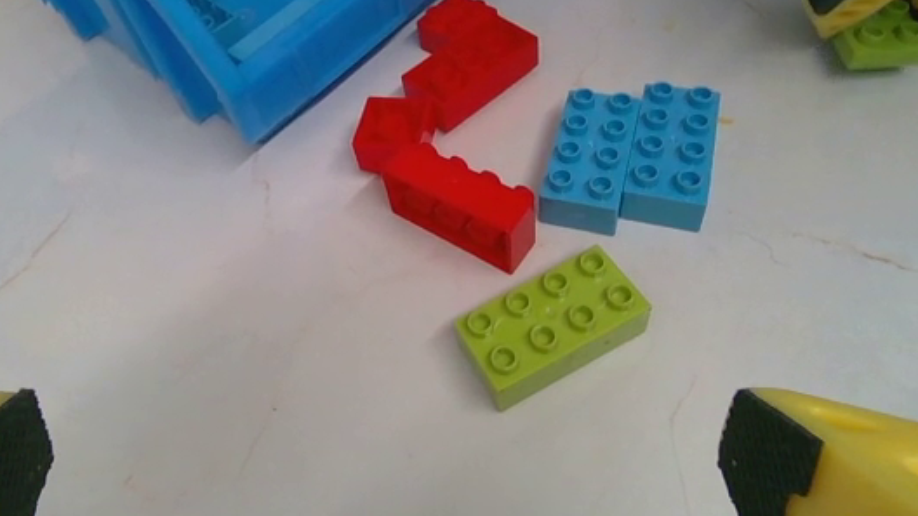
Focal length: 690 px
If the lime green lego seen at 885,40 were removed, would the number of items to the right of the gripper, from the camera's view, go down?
yes
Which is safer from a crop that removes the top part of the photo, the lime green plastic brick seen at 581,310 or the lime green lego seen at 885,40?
the lime green plastic brick
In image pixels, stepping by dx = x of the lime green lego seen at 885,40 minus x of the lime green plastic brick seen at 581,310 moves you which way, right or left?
right
